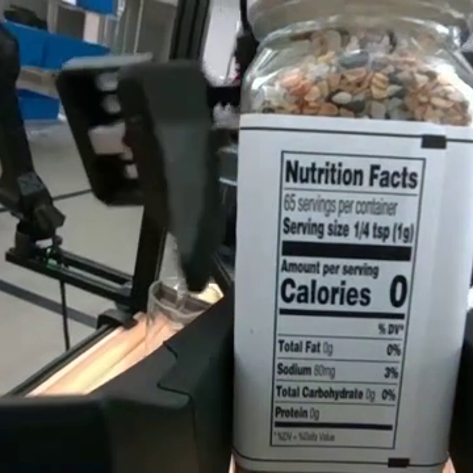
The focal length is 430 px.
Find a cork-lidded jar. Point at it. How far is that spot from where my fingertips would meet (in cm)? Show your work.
Where the fingertips would meet: at (336, 312), depth ≈ 10.9 cm
Cork-lidded jar: at (361, 59), depth ≈ 7.4 cm
Ahead = object depth − fingertip depth = 7.4 − 10.9 = -3.5 cm
Right of the fingertips ≈ 0.1 cm
Down from the fingertips ≈ -5.0 cm
Distance = √(ahead² + right² + down²) = √((-3.5)² + 0.1² + (-5.0)²) = 6.1 cm
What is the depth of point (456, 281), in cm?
7.5
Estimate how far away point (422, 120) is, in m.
0.072
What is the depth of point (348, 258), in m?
0.074
